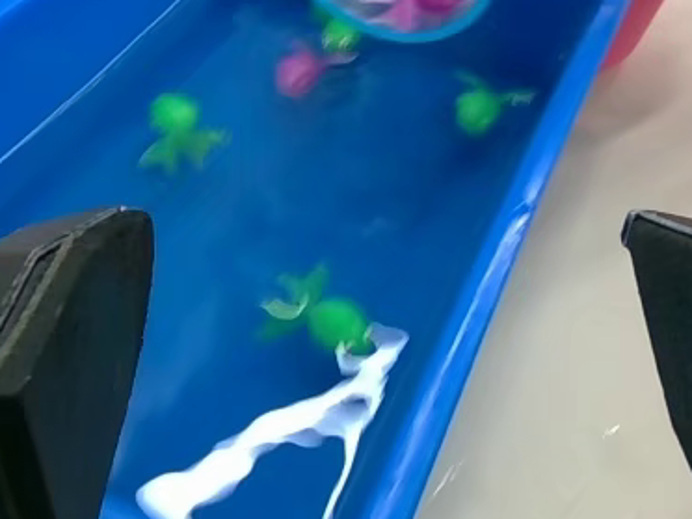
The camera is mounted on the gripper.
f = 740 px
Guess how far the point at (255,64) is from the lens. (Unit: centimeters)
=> 33.2 cm
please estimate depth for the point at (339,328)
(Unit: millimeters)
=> 242 mm
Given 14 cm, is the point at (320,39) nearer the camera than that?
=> no
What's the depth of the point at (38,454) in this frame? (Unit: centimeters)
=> 6.0 cm
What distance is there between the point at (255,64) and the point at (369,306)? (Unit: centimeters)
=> 14.0 cm
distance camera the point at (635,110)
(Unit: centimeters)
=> 37.3 cm
